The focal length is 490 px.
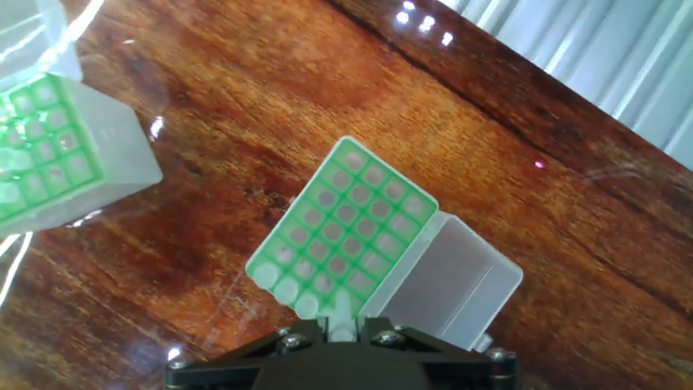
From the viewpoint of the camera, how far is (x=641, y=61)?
44.4cm

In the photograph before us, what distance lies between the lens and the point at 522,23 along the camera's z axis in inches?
17.36

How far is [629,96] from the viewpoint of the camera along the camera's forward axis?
0.442m

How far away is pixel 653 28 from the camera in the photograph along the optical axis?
444 mm

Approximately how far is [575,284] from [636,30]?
0.235 m

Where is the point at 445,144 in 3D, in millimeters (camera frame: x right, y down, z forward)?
(84, -40, 425)

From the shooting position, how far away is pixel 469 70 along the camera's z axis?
428 millimetres

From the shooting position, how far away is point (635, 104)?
1.448ft

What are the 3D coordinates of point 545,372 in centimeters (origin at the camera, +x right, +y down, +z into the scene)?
(16.9, 15.7, 42.5)

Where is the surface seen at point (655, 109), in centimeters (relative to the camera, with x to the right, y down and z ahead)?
(27.6, -7.3, 44.3)

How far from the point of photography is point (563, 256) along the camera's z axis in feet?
1.399

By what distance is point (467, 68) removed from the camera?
1.404 ft

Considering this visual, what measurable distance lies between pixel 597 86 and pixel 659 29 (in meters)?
0.080

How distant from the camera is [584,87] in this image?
1.438 feet
